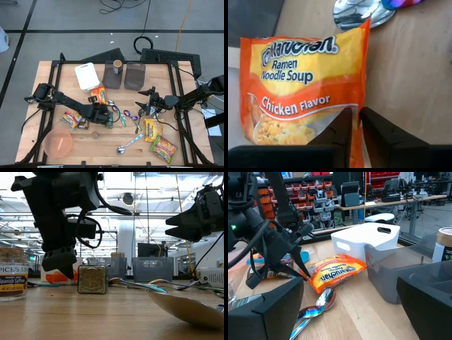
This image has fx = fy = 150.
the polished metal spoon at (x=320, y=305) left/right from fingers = left by 0.04 meters
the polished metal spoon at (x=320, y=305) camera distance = 0.29 meters
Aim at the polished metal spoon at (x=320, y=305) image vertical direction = down
